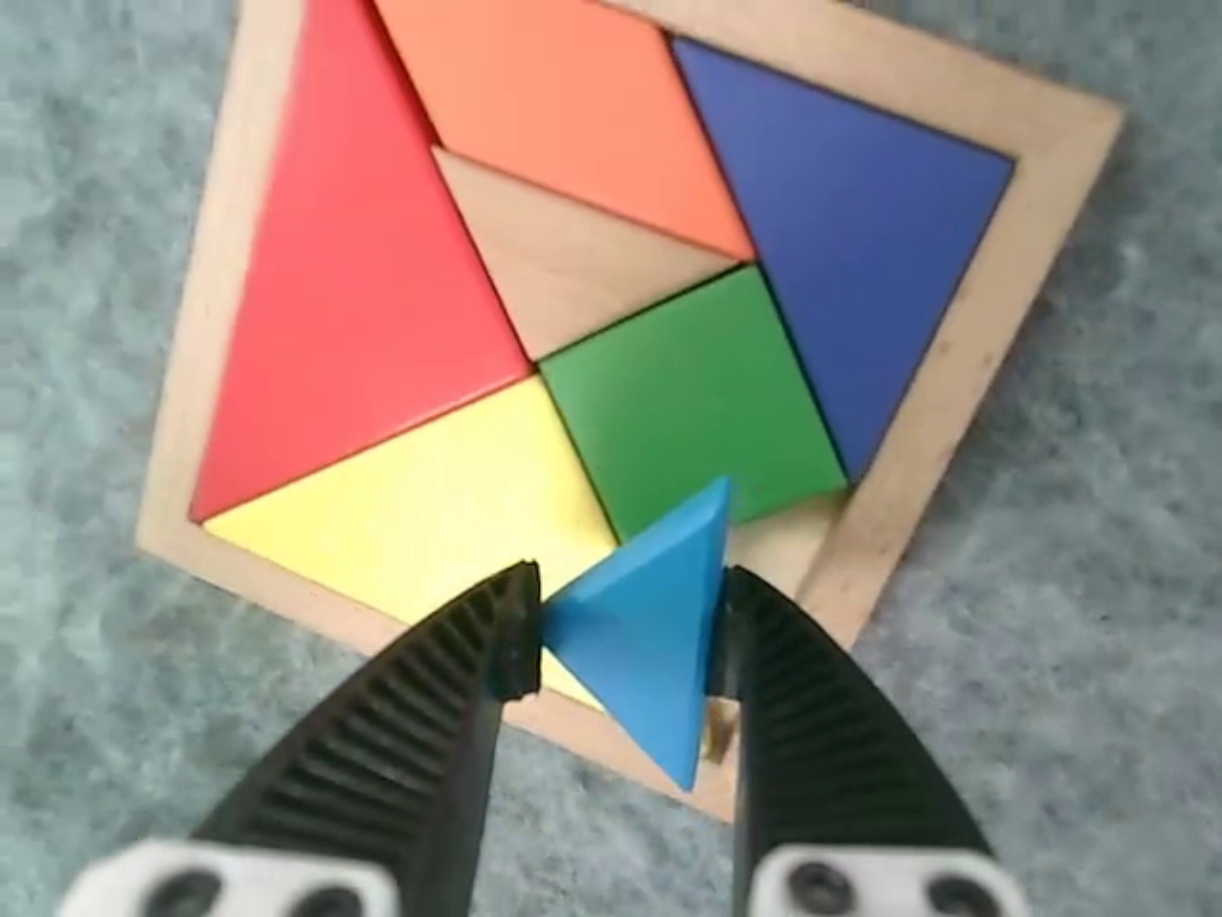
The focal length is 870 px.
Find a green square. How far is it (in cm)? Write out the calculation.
Pixel: (697, 392)
Edge pixels: (584, 466), (802, 373)
Apparent size = √((802 - 584)² + (466 - 373)²) = 237 px
Real size ≈ 3.8 cm
Depth = focal length × real size / apparent size = 870 × 3.8 / 237 = 13.9 cm
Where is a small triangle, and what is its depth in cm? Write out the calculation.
Pixel: (650, 640)
Edge pixels: (544, 613), (712, 635)
Apparent size = √((712 - 544)² + (635 - 613)²) = 169 px
Real size ≈ 2.4 cm
Depth = focal length × real size / apparent size = 870 × 2.4 / 169 = 12.4 cm
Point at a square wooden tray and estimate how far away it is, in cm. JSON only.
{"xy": [993, 344], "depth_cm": 12.2}
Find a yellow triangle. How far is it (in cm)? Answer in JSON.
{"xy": [442, 526], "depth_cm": 15.6}
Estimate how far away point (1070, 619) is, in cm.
13.7
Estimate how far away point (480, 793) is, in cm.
9.6
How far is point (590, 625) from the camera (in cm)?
11.9
